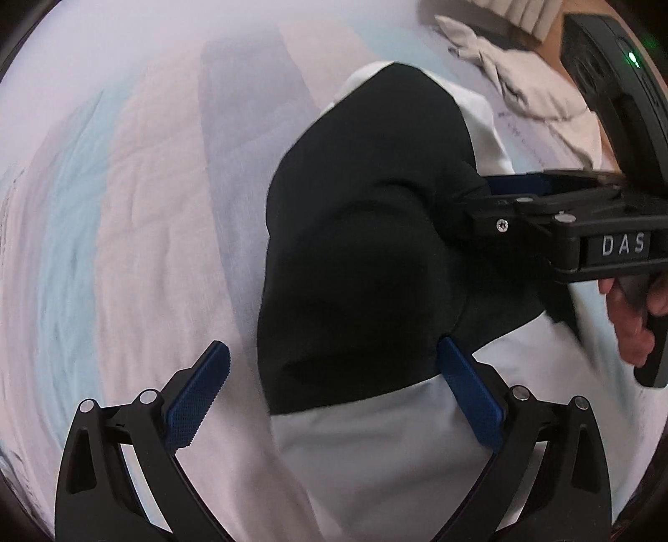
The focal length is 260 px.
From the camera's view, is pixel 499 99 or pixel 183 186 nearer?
pixel 183 186

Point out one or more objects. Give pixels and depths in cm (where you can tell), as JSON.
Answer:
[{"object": "striped bed", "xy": [138, 233], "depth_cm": 19.5}, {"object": "black-and-white garment", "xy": [368, 259]}]

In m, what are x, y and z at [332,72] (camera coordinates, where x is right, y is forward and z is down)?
(0.005, 0.283, -0.288)

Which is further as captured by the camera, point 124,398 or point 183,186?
point 183,186

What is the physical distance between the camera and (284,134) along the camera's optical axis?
24.2 centimetres

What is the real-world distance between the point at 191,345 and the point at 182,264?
6.8cm

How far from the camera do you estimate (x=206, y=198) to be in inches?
8.32

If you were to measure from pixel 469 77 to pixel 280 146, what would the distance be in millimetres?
421

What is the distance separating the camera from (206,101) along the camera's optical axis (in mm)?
255

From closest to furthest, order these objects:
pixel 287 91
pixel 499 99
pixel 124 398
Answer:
pixel 124 398, pixel 287 91, pixel 499 99

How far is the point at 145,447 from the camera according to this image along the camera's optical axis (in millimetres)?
43

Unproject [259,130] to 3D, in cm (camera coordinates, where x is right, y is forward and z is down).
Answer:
(-7.6, 24.3, -15.8)

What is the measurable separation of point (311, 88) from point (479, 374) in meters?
0.35

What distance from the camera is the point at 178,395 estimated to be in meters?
0.07

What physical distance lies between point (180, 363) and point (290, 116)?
0.27 m

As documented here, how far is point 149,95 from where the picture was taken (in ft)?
0.84

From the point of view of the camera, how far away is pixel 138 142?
0.23 m

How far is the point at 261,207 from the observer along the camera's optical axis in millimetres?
211
